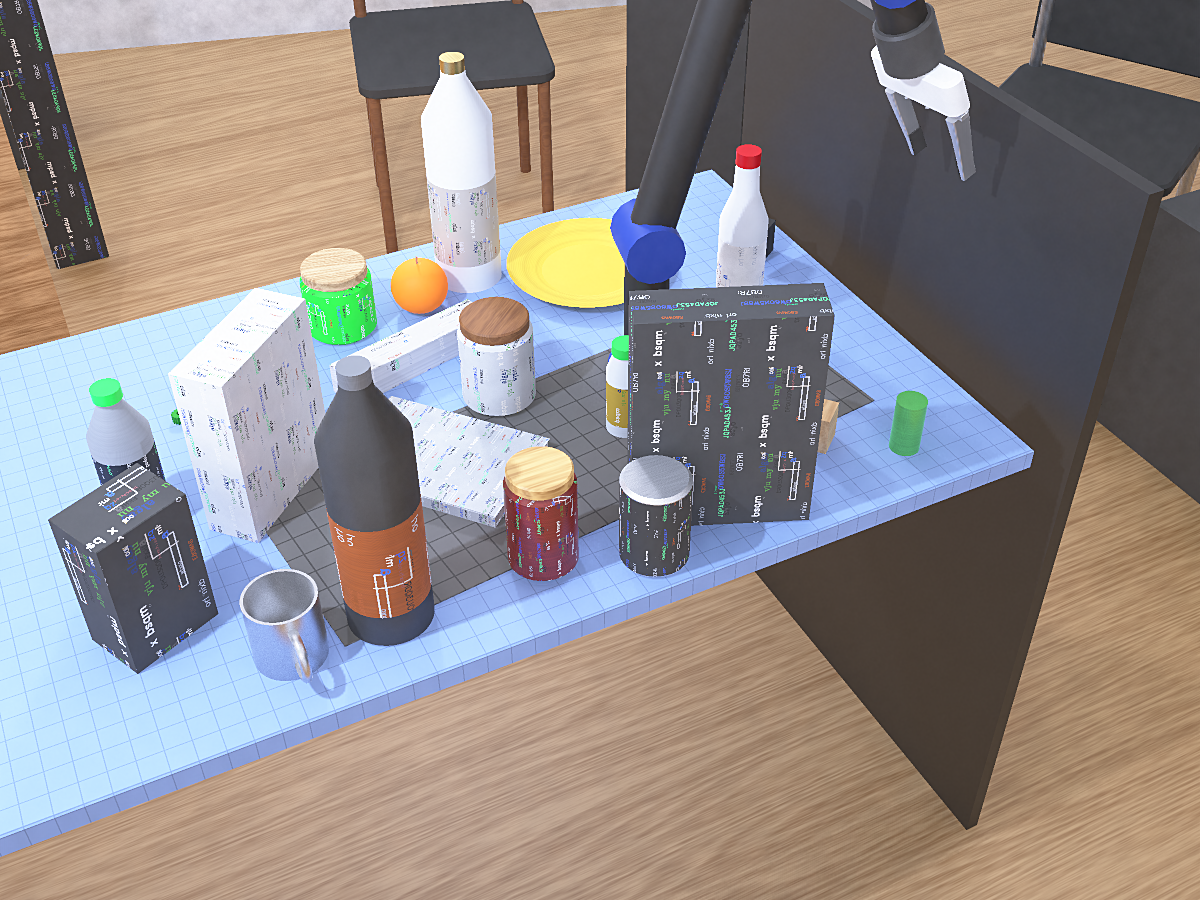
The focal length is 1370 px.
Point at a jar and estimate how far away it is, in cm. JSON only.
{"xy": [541, 513], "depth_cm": 134.2}
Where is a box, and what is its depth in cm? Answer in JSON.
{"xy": [732, 393], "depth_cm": 135.7}
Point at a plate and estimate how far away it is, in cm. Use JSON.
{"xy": [569, 263], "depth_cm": 186.4}
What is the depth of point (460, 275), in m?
1.801
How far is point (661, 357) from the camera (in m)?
1.322
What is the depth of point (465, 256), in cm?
178.1
